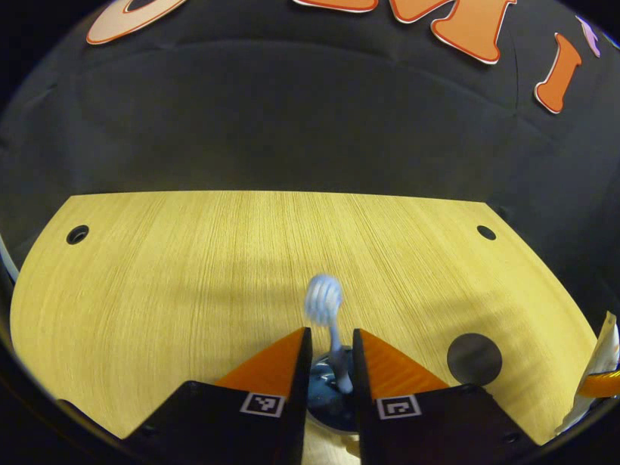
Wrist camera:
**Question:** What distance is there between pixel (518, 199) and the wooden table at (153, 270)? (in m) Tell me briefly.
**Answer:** Roughly 0.971 meters.

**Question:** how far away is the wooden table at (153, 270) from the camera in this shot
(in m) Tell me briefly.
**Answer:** It's roughly 0.273 meters from the lens.

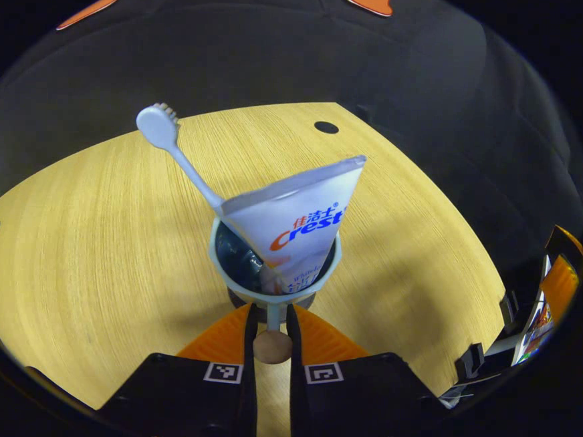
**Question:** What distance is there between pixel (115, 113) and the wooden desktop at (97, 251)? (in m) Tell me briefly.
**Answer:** Roughly 0.281 meters.

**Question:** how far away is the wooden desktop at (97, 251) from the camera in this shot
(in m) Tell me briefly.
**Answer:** It's roughly 0.176 meters from the lens.

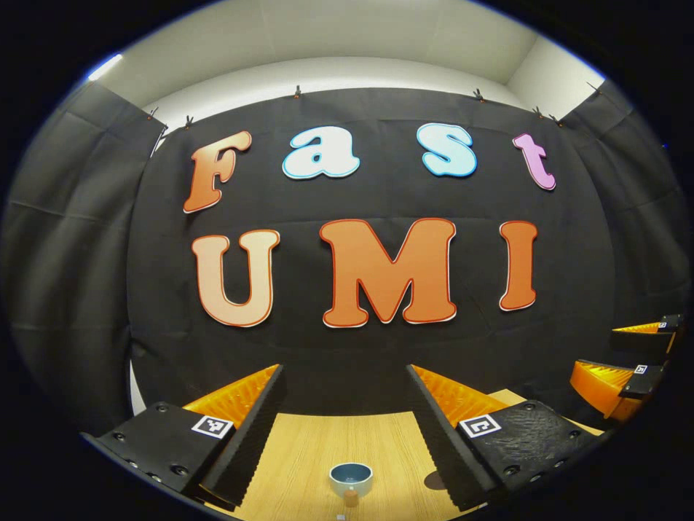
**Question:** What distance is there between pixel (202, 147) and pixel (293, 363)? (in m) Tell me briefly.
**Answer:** Roughly 0.934 meters.

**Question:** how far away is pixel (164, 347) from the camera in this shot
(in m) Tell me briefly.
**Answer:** It's roughly 0.621 meters from the lens.

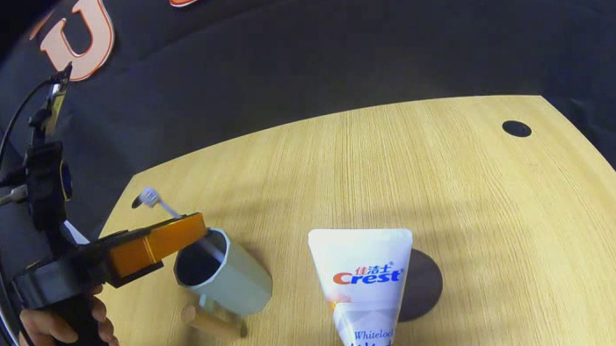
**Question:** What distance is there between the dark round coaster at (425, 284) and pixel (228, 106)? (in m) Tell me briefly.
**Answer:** Roughly 0.501 meters.

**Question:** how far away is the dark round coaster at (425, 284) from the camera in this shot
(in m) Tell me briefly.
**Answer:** It's roughly 0.229 meters from the lens.

